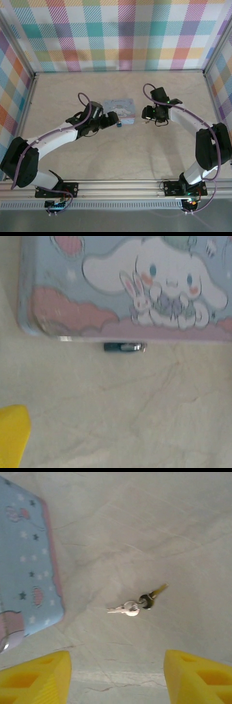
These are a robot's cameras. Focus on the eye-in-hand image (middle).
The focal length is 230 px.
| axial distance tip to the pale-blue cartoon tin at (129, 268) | 2.8 inches. |
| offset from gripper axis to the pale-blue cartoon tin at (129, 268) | 0.1 inches to the left and 1.9 inches up. |
